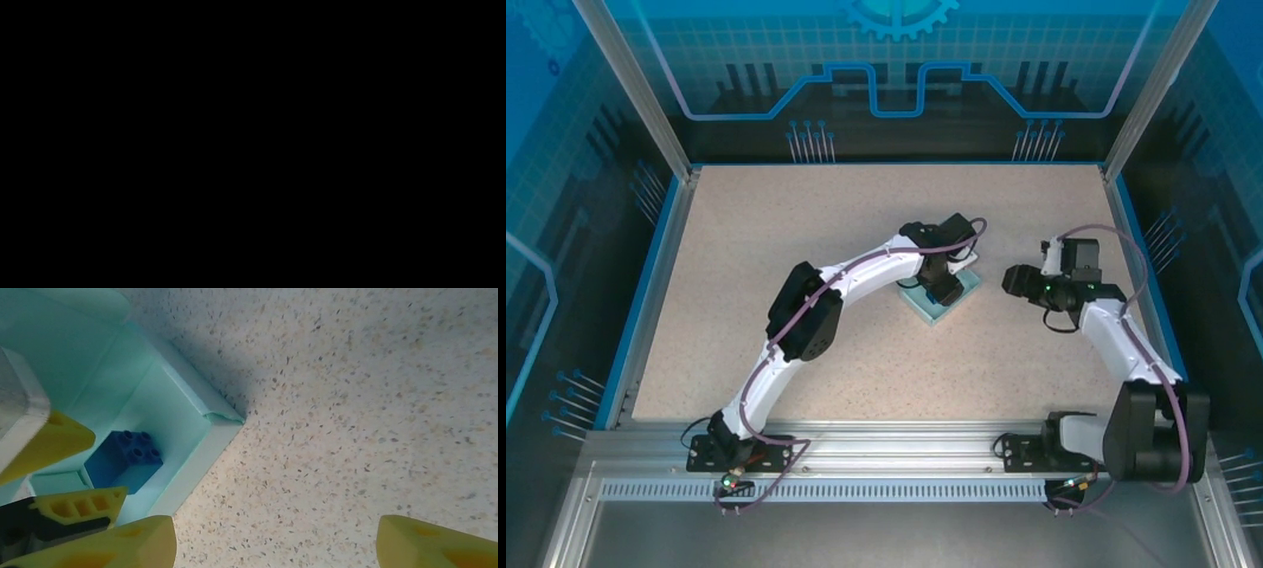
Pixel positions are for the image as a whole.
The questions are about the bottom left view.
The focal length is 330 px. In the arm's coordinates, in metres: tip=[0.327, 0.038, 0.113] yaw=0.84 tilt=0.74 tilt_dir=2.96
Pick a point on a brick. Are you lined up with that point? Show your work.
Brick: pixel (127, 457)
Going straight down, the gripper lands at: (354, 496)
Gap right in the image ≈ -0.146 m
Gap up in the image ≈ 0.022 m
Image right, in the arm's axes = (cos(yaw), sin(yaw)) = (cos(0.84), sin(0.84)) = (0.667, 0.745)
Image up, in the arm's axes = (-sin(yaw), cos(yaw)) = (-0.745, 0.667)
Move = gap right · image right + gap up · image up = -0.146 · (0.667, 0.745) + 0.022 · (-0.745, 0.667) = (-0.114, -0.094) m
Goal = tip + move = (0.327, 0.038) + (-0.114, -0.094) = (0.213, -0.056) m
Length of the move = √((-0.114)² + (-0.094)²) = 0.148 m
Lined up (within 0.02 m)? 0.148 ≥ 0.02, so no
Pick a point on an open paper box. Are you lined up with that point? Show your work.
Open paper box: pixel (161, 397)
Going straight down, the gripper lands at: (354, 496)
Gap right in the image ≈ -0.148 m
Gap up in the image ≈ 0.070 m
Image right, in the arm's axes = (cos(yaw), sin(yaw)) = (cos(0.84), sin(0.84)) = (0.667, 0.745)
Image up, in the arm's axes = (-sin(yaw), cos(yaw)) = (-0.745, 0.667)
Move = gap right · image right + gap up · image up = -0.148 · (0.667, 0.745) + 0.070 · (-0.745, 0.667) = (-0.151, -0.064) m
Goal = tip + move = (0.327, 0.038) + (-0.151, -0.064) = (0.176, -0.026) m
Length of the move = √((-0.151)² + (-0.064)²) = 0.164 m
Lined up (within 0.02 m)? 0.164 ≥ 0.02, so no
